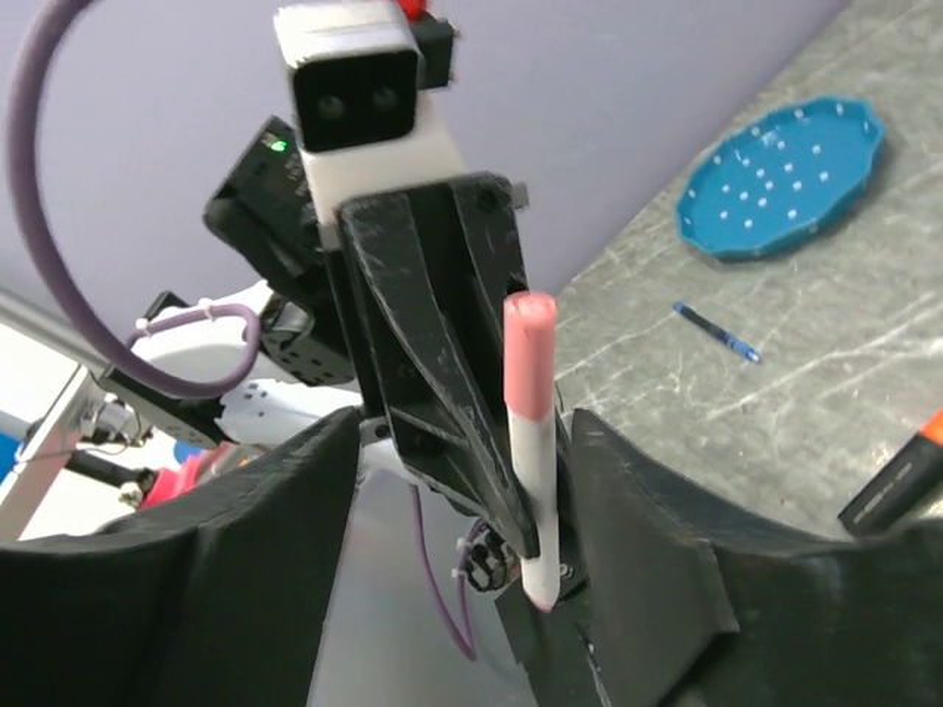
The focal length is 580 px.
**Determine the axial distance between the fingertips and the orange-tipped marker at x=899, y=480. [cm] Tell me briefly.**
8.2 cm from the fingertips.

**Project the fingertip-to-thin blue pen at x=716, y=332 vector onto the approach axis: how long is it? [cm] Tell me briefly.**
Close to 26.8 cm.

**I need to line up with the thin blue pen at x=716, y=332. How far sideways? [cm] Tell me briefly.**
Maybe 21.5 cm to the right.

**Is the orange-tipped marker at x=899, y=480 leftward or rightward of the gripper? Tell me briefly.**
The answer is right.

